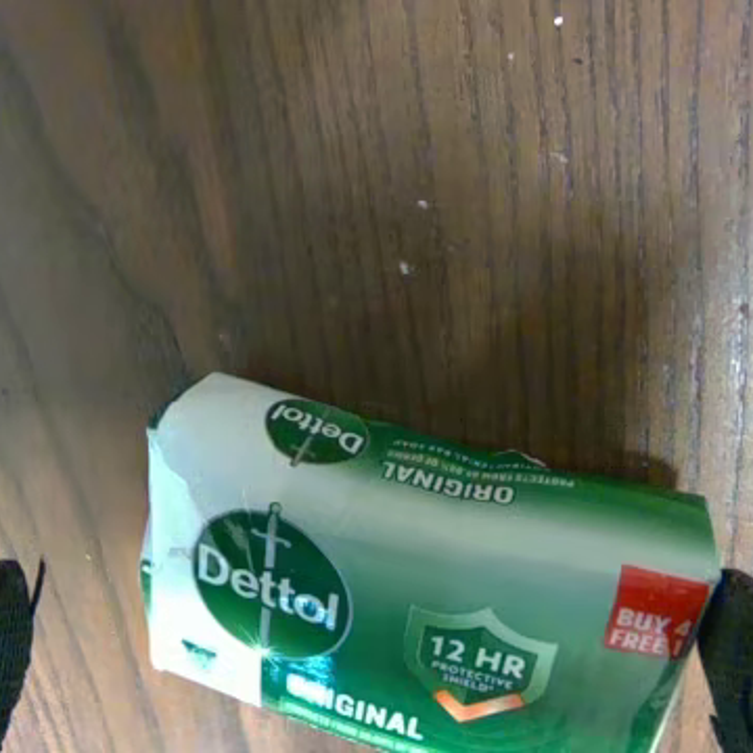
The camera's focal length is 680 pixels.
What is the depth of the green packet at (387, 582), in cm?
9.8
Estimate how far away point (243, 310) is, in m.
0.126
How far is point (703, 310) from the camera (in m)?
0.101
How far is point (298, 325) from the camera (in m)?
0.123
